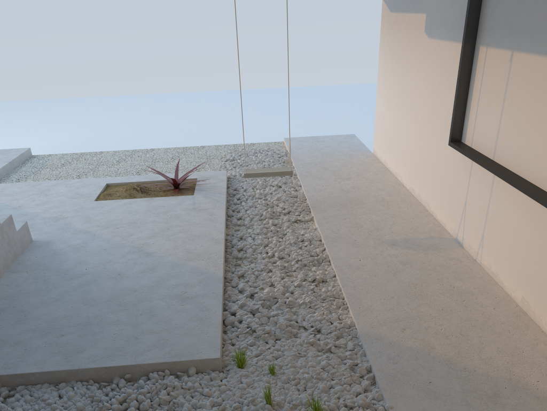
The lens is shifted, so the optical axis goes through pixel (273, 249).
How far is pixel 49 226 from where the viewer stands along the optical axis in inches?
169

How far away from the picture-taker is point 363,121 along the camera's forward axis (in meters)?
10.9

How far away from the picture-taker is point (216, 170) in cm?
597

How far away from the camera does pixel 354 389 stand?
2460 mm

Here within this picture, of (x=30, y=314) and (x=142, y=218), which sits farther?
(x=142, y=218)

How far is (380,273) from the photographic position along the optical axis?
3.46 metres

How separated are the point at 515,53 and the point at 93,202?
388 cm

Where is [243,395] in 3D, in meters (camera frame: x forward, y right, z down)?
(2.46, -0.16, 0.76)

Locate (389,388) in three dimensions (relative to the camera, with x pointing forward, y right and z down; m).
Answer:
(2.43, 0.60, 0.71)

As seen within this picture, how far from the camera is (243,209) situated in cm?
471

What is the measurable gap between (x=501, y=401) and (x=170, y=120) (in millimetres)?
10927

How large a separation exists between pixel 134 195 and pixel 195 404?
9.99ft

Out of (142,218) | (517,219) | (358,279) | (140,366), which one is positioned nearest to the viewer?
(140,366)

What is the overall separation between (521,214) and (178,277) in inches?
91.1

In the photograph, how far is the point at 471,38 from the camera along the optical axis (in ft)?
10.9

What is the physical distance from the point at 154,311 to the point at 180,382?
24.7 inches

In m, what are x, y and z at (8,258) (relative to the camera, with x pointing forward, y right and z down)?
(3.61, -2.03, 0.07)

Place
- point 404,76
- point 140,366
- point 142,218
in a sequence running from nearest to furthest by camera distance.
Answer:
point 140,366, point 142,218, point 404,76

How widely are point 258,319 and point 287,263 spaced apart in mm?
807

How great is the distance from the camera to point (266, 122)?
11.2 metres

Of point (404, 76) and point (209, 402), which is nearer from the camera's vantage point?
point (209, 402)

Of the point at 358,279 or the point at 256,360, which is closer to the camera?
the point at 256,360

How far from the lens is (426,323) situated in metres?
2.91
